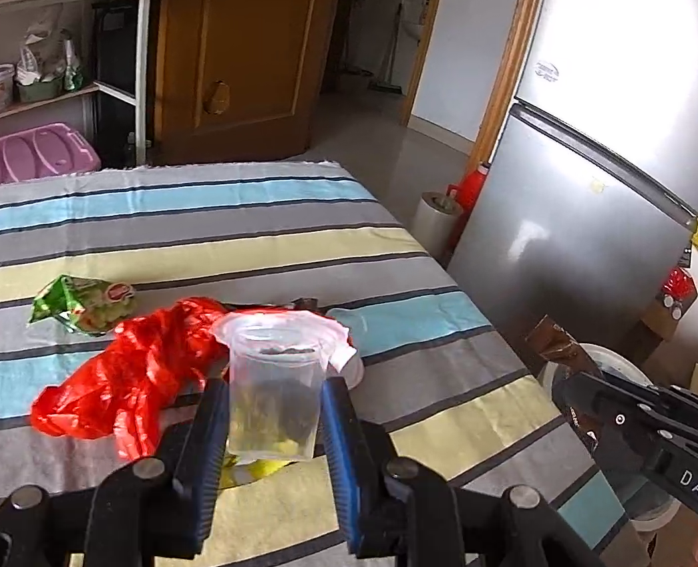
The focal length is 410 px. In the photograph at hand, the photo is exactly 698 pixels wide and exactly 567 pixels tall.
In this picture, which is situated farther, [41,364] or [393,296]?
[393,296]

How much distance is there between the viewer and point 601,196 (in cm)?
71.3

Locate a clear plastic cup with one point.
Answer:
(276, 393)

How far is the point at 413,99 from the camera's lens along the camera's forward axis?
2.550 m

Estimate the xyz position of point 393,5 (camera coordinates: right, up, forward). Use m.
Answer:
(0.530, 2.523, 3.147)

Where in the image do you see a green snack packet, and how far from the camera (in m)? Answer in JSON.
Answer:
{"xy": [82, 302], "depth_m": 0.209}

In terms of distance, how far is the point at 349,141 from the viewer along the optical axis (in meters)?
2.103

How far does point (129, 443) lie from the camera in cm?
17.0

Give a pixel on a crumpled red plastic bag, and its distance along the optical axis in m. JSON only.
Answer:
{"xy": [132, 372], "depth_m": 0.178}

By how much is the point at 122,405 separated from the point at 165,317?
52 mm

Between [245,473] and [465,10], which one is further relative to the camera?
[465,10]

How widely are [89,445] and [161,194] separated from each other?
273 mm

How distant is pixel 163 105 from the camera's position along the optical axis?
1081mm

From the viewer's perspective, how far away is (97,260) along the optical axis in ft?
0.926

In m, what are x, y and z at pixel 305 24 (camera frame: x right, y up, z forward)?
(-0.125, 0.998, 1.354)

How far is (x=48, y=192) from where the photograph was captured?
332 mm

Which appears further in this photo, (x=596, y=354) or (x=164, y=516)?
(x=596, y=354)

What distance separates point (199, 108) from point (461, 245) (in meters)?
0.920

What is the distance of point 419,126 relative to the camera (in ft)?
8.565

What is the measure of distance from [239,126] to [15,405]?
1402mm
